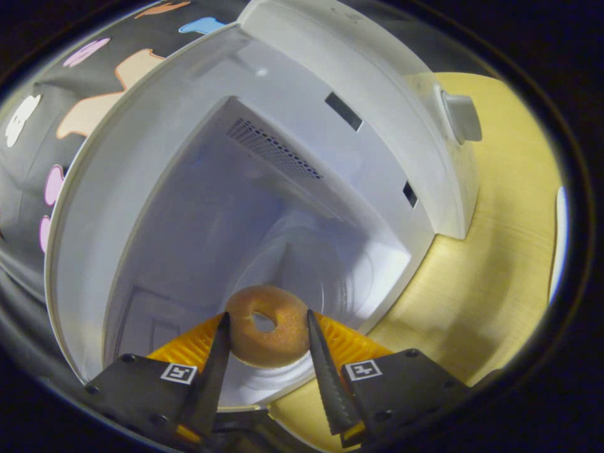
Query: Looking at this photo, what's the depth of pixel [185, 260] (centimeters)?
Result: 23.5
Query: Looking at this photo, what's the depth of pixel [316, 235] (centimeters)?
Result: 22.3
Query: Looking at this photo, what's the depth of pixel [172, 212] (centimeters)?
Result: 21.0
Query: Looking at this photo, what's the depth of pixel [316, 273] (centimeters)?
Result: 20.0
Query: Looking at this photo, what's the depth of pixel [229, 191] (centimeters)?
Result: 24.6
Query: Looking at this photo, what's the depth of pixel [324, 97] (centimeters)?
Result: 7.0
